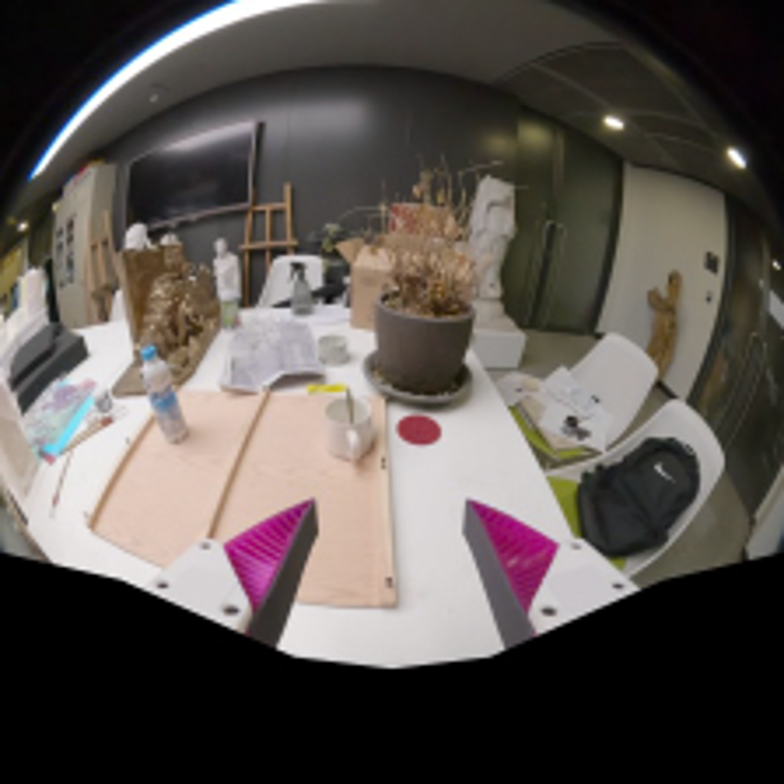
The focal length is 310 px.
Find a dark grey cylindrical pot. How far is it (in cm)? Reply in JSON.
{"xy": [418, 355], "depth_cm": 63.0}
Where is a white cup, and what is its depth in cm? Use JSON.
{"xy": [348, 439], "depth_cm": 50.6}
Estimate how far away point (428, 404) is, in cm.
69.0
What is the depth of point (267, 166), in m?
1.89
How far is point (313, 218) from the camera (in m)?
2.24
